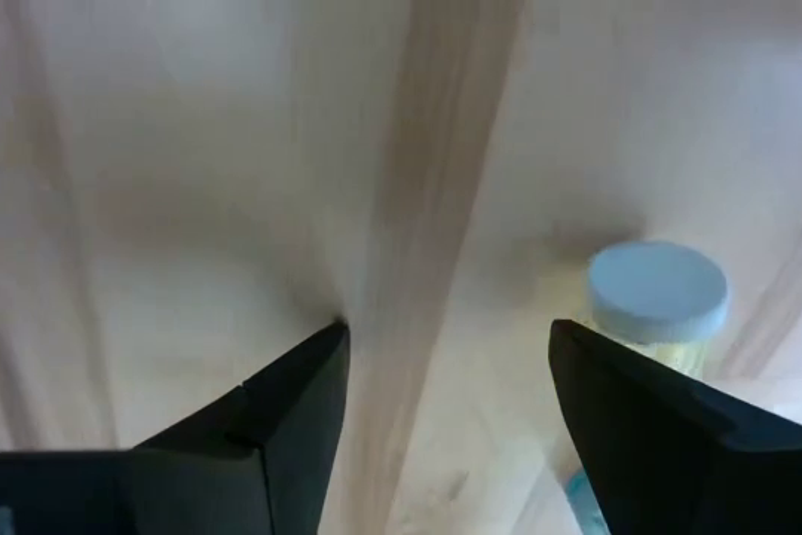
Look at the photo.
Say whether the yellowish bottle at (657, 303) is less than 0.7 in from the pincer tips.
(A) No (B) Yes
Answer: A
